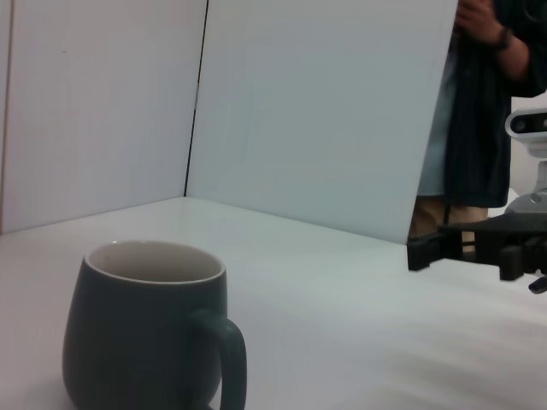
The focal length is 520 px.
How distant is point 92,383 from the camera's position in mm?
272

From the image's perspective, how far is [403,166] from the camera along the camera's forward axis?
82.4cm

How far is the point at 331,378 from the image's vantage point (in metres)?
0.371

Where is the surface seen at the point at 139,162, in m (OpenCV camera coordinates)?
(-0.194, -0.067, 0.789)

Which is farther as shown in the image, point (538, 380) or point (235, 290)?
point (235, 290)

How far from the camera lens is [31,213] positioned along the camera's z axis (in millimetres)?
607

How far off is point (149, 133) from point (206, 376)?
568mm

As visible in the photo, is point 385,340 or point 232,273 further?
point 232,273

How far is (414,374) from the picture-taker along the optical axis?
0.396 meters

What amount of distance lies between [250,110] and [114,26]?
28.9cm

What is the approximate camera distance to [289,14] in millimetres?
851

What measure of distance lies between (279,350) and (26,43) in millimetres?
403

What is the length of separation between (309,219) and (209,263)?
574 mm

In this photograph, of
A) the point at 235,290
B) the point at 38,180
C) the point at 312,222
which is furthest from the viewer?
the point at 312,222

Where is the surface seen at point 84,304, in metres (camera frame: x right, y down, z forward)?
(-0.096, 0.051, 0.275)

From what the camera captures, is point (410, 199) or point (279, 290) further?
point (410, 199)

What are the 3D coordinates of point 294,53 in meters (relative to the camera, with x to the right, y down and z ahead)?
(0.044, -0.253, 0.856)

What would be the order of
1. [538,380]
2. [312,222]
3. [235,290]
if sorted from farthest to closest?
[312,222]
[235,290]
[538,380]

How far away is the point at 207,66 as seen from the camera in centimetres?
91.0

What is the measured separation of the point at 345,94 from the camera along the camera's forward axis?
0.838 meters

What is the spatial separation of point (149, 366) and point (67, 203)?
0.443 m

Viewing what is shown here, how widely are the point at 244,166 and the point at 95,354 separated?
2.170 ft

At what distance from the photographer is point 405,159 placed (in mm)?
821
